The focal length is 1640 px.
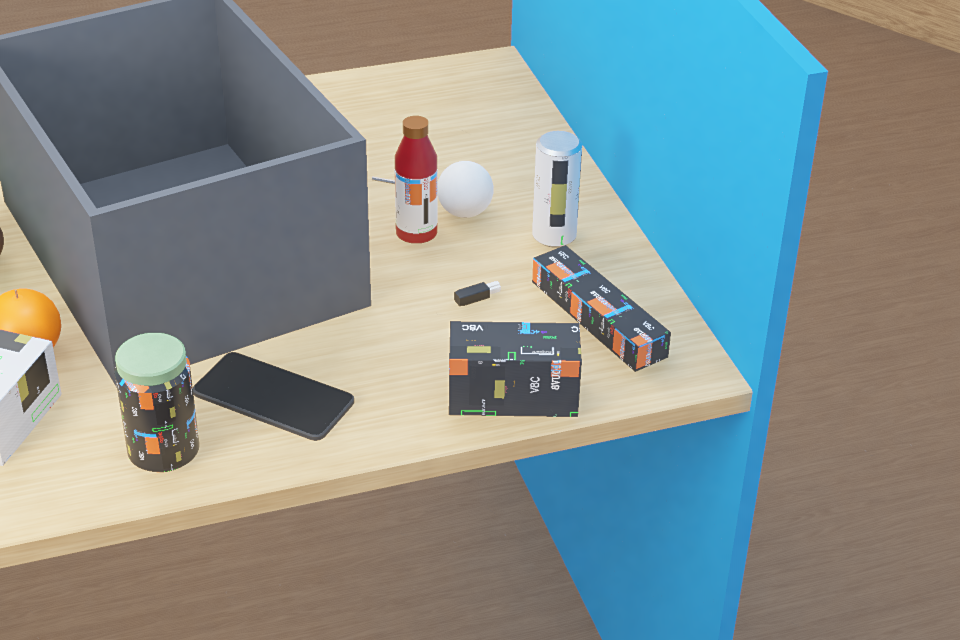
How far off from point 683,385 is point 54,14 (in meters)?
2.657

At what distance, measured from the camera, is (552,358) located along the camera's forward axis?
1659 millimetres

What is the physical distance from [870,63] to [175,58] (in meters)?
2.254

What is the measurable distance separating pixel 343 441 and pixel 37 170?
1.470ft

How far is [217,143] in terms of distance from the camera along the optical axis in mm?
2096

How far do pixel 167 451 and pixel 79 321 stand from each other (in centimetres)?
26.9

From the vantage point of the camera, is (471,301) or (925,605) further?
(925,605)

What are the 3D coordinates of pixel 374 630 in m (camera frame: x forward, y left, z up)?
(2.441, 0.157, -0.464)

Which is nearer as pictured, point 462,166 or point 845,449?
point 462,166

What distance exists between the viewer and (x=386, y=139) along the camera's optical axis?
6.974 ft

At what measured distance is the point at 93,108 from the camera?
1.977m

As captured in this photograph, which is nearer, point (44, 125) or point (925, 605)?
point (44, 125)

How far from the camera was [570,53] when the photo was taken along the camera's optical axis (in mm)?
2104

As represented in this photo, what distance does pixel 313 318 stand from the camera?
181.3 centimetres

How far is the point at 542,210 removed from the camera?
191.2cm

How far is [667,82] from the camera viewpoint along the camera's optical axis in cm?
181.4

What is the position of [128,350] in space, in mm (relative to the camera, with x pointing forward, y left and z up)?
(1574, 338, -29)
